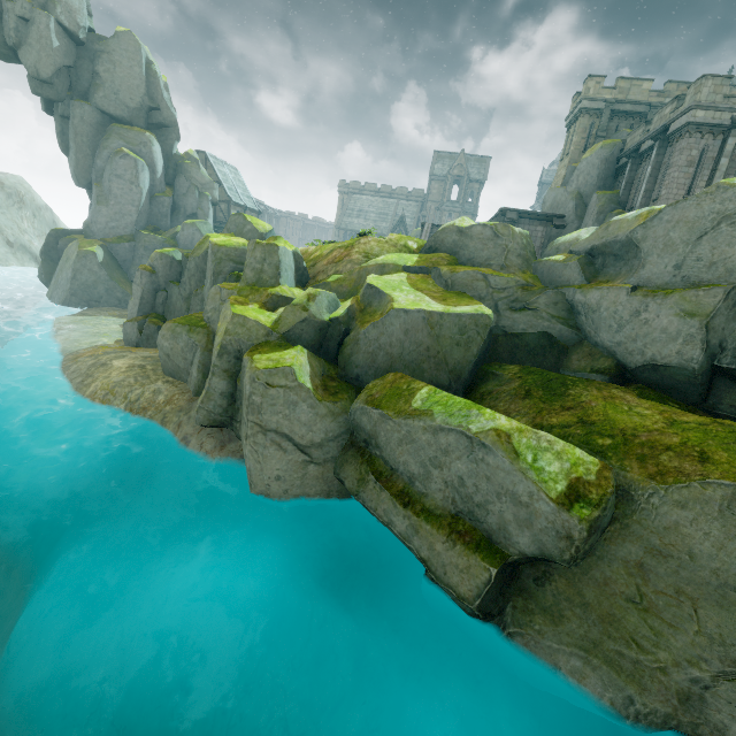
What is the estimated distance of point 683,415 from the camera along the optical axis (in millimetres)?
9016

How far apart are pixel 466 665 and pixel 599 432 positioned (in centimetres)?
618

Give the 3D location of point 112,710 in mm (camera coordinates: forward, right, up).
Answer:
(8523, -5926, -7924)

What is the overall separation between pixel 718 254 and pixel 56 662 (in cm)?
1963

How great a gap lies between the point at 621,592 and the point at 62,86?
51.0 meters

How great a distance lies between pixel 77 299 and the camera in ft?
107

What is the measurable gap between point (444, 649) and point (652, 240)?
12566mm

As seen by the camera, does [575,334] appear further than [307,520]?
Yes

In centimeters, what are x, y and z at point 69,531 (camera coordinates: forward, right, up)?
(1262, -1023, -562)

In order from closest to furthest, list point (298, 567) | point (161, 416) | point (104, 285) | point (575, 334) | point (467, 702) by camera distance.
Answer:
point (467, 702)
point (298, 567)
point (575, 334)
point (161, 416)
point (104, 285)

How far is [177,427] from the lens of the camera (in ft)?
46.4

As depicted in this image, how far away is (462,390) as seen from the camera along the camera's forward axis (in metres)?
11.6

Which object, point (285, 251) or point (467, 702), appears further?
point (285, 251)

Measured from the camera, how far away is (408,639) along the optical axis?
8.95 metres

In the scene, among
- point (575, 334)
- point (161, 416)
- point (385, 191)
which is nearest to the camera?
point (575, 334)

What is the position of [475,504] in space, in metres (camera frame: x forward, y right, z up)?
(8.18, 2.39, -3.03)

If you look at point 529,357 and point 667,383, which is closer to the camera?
point 667,383

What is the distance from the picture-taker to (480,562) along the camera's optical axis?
7676 mm

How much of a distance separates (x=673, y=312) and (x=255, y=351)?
39.4 feet

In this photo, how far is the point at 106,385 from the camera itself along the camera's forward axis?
1598cm

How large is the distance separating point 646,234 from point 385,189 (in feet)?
214

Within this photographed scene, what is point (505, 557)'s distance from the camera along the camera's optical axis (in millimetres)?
7566

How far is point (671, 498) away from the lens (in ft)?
23.3
